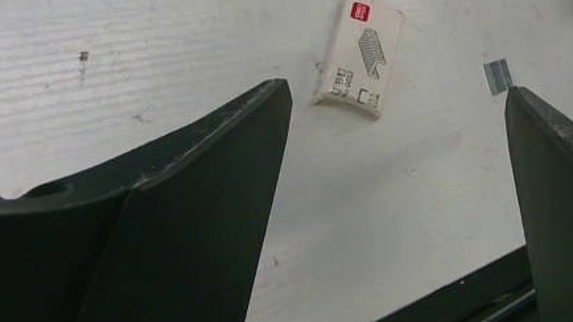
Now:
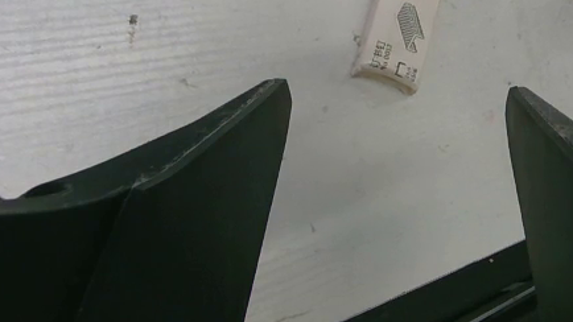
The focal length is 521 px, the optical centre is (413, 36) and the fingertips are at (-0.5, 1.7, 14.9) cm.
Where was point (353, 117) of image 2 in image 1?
[316, 146]
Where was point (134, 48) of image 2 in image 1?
[84, 85]
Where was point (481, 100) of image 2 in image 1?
[447, 122]
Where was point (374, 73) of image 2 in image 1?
[335, 100]
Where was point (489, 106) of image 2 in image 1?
[455, 127]
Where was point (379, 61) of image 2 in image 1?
[340, 89]
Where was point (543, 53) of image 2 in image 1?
[510, 71]
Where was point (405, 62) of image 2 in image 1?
[367, 89]
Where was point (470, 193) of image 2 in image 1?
[440, 216]
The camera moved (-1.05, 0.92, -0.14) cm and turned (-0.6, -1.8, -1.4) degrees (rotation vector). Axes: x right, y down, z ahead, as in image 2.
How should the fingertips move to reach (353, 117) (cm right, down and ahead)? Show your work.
In image 1: (316, 146)
Lens distortion: small
Without the rotation = (316, 146) rotated by (0.6, 1.8, 1.4) degrees = (330, 138)
Shift in x = 330 - 353 = -23 px
Pixels from centre = 330 - 413 = -83 px
Depth = (focal length · move right - pixels from centre · move ahead) / shift = (521 · (-1.05) - (-83) · (-0.14)) / (-23) = (-547.05 - 11.62) / (-23) = -558.67 / (-23) = 24.3 cm
Right of the camera = (x - centre x) · depth / focal length = (353 - 413) · 24.3 / 521 = -2.8 cm
Down from the camera = (y - centre y) · depth / focal length = (117 - 36) · 24.3 / 521 = 3.8 cm
Offset = (right, down, depth) - fingertips = (-2.8, 3.8, 24.3) - (-0.5, 1.7, 14.9) = (-2.3, 2.1, 9.4) cm
Between the fingers? no
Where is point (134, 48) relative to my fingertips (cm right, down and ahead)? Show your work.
In image 1: (84, 85)
Lens distortion: small
Without the rotation = (84, 85) rotated by (0.6, 1.8, 1.4) degrees = (106, 71)
Shift in x = 106 - 134 = -28 px
Pixels from centre = 106 - 413 = -307 px
Depth = (focal length · move right - pixels from centre · move ahead) / shift = (521 · (-1.05) - (-307) · (-0.14)) / (-28) = (-547.05 - 42.98) / (-28) = -590.03 / (-28) = 21.1 cm
Right of the camera = (x - centre x) · depth / focal length = (134 - 413) · 21.1 / 521 = -11.3 cm
Down from the camera = (y - centre y) · depth / focal length = (48 - 36) · 21.1 / 521 = 0.5 cm
Offset = (right, down, depth) - fingertips = (-11.3, 0.5, 21.1) - (-0.5, 1.7, 14.9) = (-10.8, -1.2, 6.2) cm
Between the fingers? no
